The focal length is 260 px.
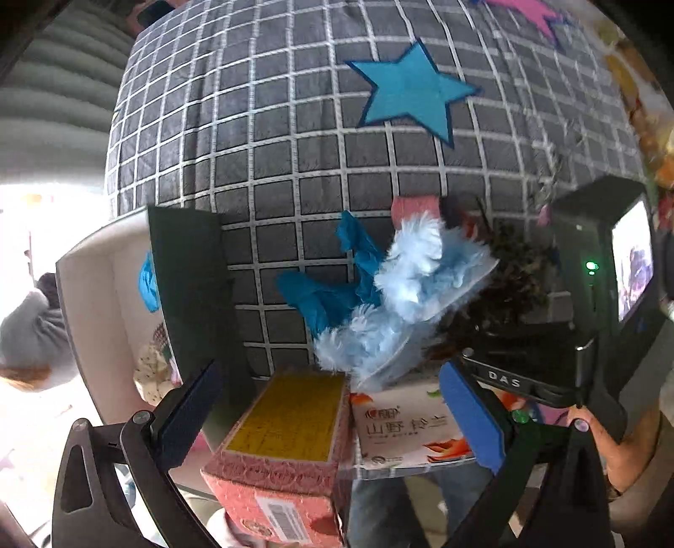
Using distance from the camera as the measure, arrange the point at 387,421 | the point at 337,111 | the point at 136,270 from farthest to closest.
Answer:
1. the point at 136,270
2. the point at 337,111
3. the point at 387,421

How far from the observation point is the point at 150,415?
0.206ft

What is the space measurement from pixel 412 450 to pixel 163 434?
17.2 centimetres

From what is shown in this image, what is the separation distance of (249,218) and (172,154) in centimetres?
12.9

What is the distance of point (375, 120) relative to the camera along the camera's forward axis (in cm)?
18.1

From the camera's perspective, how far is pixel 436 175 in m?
0.182

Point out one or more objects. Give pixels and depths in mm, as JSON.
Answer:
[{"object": "white tissue pack", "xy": [406, 429], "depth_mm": 158}, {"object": "teal cloth", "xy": [324, 295], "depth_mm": 167}, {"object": "grey checked blanket", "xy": [261, 139], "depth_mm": 198}, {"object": "pink carton", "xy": [279, 455], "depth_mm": 122}, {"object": "dark box wall", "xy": [189, 287], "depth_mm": 165}]

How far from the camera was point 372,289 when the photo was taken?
0.545 ft

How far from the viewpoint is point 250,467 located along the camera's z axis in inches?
4.37

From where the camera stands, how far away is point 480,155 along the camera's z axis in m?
0.171

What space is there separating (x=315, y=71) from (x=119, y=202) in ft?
0.909

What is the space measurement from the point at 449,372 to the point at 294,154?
0.643 ft

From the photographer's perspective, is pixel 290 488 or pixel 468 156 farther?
pixel 468 156

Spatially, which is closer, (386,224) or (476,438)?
(476,438)

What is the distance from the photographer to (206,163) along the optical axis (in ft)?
0.688

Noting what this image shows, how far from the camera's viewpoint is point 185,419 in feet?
0.237

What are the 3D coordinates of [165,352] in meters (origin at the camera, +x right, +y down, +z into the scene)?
(-0.157, 0.062, 0.203)

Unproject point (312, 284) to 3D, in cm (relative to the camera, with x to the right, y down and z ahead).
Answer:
(-1.3, -0.1, 17.5)
